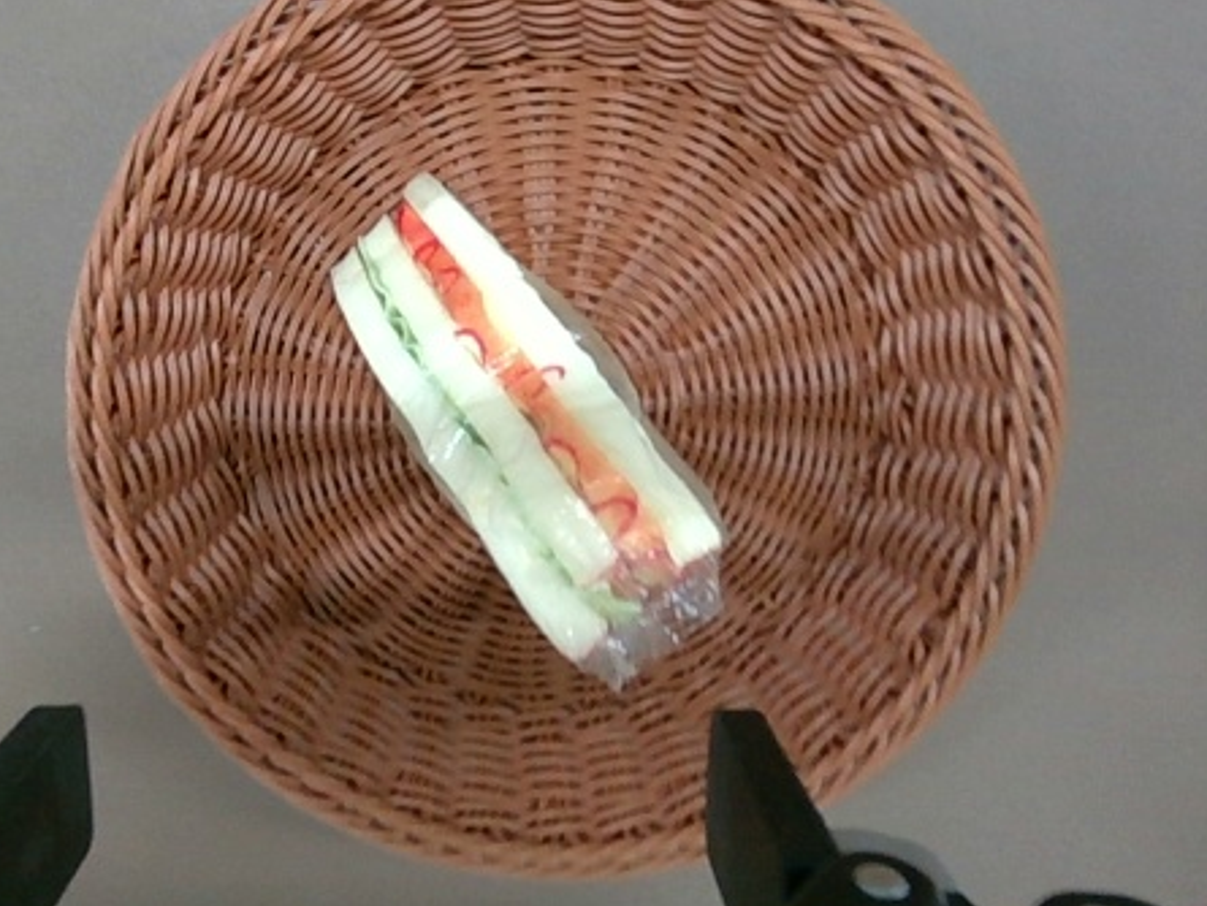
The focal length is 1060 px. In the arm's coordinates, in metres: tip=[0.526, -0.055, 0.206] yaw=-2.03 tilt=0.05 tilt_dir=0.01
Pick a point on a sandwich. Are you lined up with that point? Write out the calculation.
Sandwich: pixel (527, 427)
Spot straight below the gripper: (458, 465)
Error right in the picture ≈ 0.021 m
Error up in the picture ≈ 0.030 m
Picture right, in the arm's axes = (cos(yaw), sin(yaw)) = (cos(-2.03), sin(-2.03)) = (-0.443, -0.896)
Picture up, in the arm's axes = (-sin(yaw), cos(yaw)) = (0.896, -0.443)
Move = error right × picture right + error up × picture up = 0.021 × (-0.443, -0.896) + 0.030 × (0.896, -0.443) = (0.018, -0.032) m
Goal = tip + move = (0.526, -0.055) + (0.018, -0.032) = (0.544, -0.087) m
Distance to move = √(0.018² + (-0.032)²) = 0.037 m
Lined up (within 0.02 m)? 0.037 ≥ 0.02, so no
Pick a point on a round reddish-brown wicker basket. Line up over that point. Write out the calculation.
Round reddish-brown wicker basket: pixel (261, 131)
Spot straight below the gripper: (458, 465)
Error right in the picture ≈ -0.056 m
Error up in the picture ≈ 0.109 m
Picture right, in the arm's axes = (cos(yaw), sin(yaw)) = (cos(-2.03), sin(-2.03)) = (-0.443, -0.896)
Picture up, in the arm's axes = (-sin(yaw), cos(yaw)) = (0.896, -0.443)
Move = error right × picture right + error up × picture up = -0.056 × (-0.443, -0.896) + 0.109 × (0.896, -0.443) = (0.122, 0.002) m
Goal = tip + move = (0.526, -0.055) + (0.122, 0.002) = (0.648, -0.053) m
Distance to move = √(0.122² + 0.002²) = 0.122 m
Lined up before the move (within 0.02 m)? 0.122 ≥ 0.02, so no
